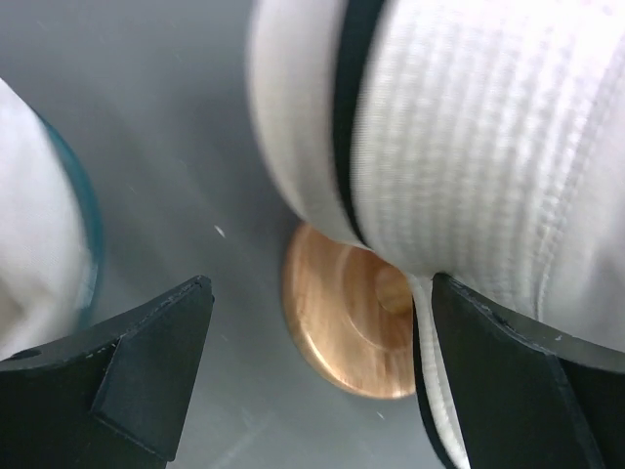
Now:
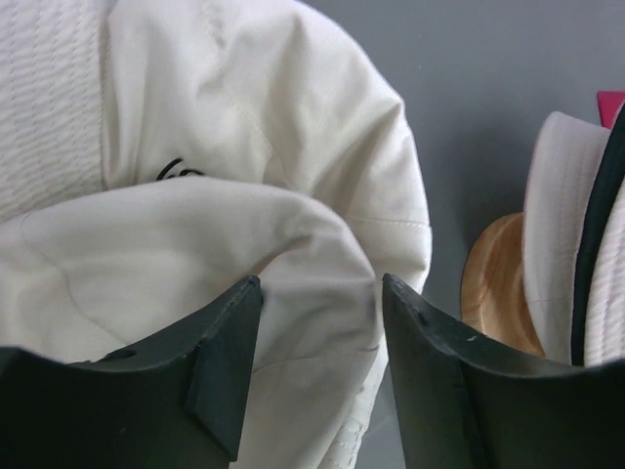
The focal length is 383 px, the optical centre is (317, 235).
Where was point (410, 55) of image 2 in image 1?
[165, 49]
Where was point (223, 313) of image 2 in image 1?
on the gripper
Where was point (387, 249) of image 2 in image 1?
[20, 285]
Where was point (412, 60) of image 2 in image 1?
[169, 54]
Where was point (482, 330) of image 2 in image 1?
[305, 338]
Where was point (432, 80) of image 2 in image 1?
[199, 73]
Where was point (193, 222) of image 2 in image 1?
out of view
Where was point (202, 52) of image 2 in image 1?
out of view
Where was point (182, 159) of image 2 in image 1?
out of view
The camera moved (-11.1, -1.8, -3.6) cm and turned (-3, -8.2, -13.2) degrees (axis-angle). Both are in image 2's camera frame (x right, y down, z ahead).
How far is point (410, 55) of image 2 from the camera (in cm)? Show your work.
In image 1: (165, 49)
Lens distortion: small
Corrected for the turn = (165, 49) rotated by (3, 8.2, 13.2) degrees = (269, 8)
Shift in x = 269 - 410 = -141 px
Pixels from centre = 269 - 317 = -48 px
Depth = (focal length · move right - pixels from centre · move ahead) / shift = (383 · (-11.1) - (-48) · (-3.6)) / (-141) = (-4251.3 - 172.8) / (-141) = -4424.1 / (-141) = 31.4 cm
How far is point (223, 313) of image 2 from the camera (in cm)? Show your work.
In image 1: it moves with the camera, so can't triangulate
Depth by eye ≈ 10.3 cm
